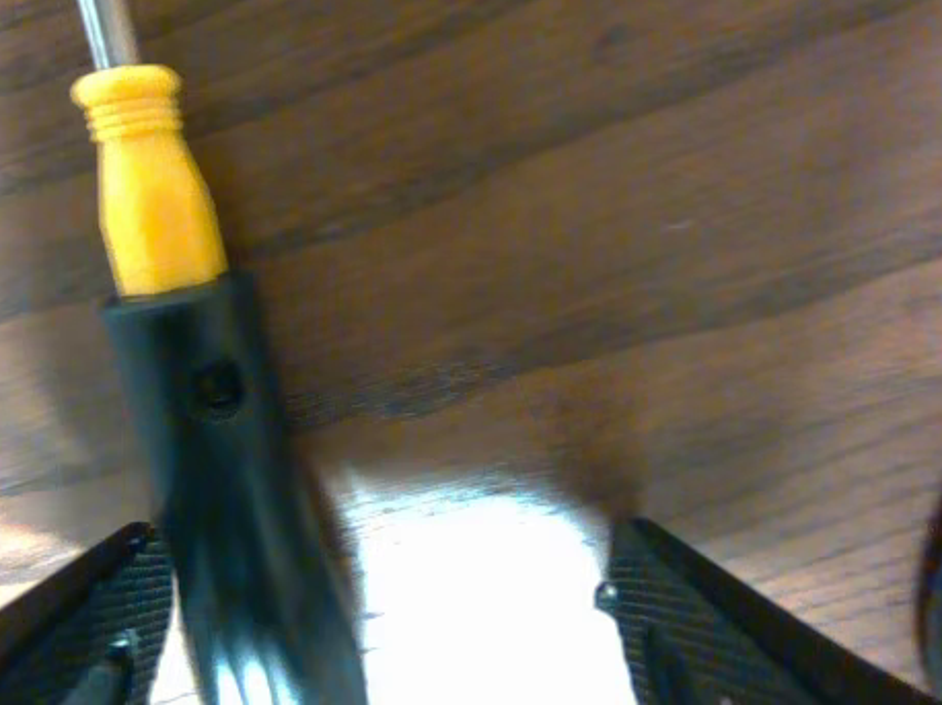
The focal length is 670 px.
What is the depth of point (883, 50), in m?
0.08
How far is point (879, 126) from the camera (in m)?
0.08
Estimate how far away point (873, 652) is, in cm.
10.0
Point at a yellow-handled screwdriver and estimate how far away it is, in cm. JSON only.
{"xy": [268, 621], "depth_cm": 8.1}
